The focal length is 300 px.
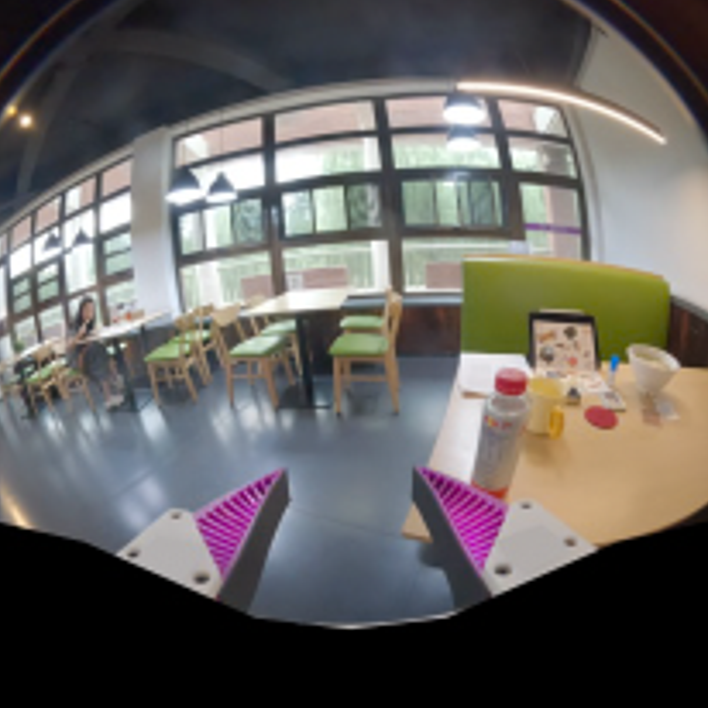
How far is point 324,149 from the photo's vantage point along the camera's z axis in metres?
2.731

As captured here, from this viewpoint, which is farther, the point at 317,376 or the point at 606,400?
the point at 317,376

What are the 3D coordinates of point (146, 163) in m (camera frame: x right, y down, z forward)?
(-2.215, -2.044, 2.066)

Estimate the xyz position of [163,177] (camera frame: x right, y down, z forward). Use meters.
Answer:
(-1.971, -1.839, 2.200)

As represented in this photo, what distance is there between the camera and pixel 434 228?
287.8 centimetres

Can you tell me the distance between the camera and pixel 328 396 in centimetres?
247.7

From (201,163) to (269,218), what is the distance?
1.251 meters

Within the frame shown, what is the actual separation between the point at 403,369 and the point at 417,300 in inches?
28.17

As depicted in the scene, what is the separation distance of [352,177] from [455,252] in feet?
4.502

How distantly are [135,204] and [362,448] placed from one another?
3.265 meters

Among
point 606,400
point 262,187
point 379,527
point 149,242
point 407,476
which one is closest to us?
point 606,400

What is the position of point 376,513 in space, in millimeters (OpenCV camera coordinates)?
(107, 757, 1280)

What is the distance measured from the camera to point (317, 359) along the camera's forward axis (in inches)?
127.17

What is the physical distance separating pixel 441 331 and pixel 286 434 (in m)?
1.869

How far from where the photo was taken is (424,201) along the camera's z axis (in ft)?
9.205

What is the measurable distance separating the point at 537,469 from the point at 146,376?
3611 millimetres

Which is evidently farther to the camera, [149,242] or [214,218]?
[214,218]

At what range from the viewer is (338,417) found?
7.124ft

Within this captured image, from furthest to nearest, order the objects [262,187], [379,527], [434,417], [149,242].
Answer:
1. [262,187]
2. [149,242]
3. [434,417]
4. [379,527]

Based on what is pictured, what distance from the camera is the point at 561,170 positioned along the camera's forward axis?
216.9cm

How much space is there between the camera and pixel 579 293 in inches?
45.12

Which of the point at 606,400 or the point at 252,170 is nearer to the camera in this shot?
the point at 606,400

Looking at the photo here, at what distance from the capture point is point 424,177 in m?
2.705
